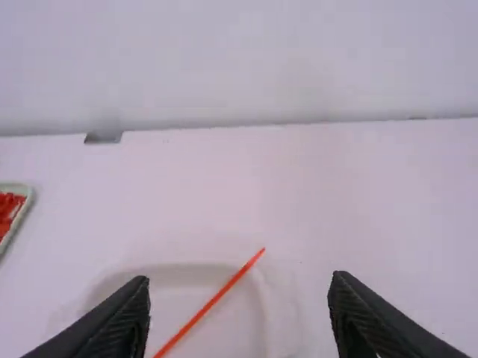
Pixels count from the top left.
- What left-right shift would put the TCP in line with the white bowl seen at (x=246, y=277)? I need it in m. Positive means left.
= -0.006
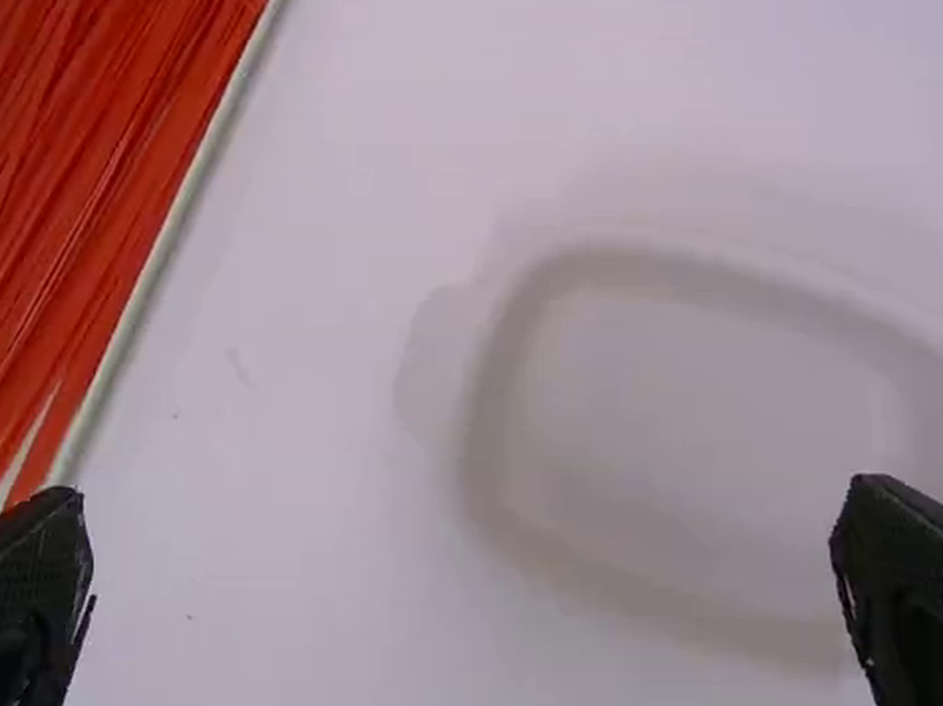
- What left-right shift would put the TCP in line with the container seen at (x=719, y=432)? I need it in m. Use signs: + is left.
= -0.102
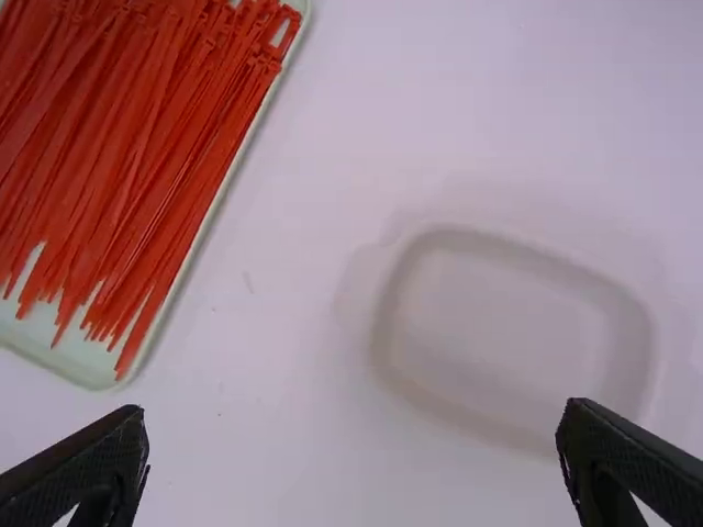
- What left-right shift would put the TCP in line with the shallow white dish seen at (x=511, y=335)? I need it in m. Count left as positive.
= -0.117
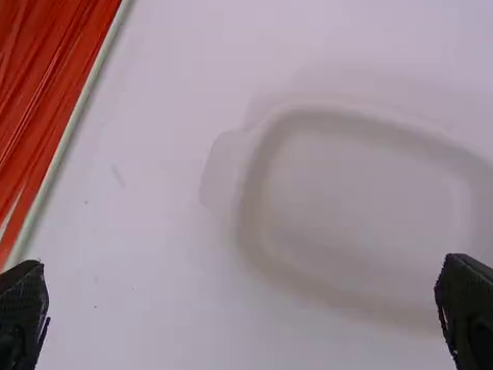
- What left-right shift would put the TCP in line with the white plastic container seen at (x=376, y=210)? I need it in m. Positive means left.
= -0.101
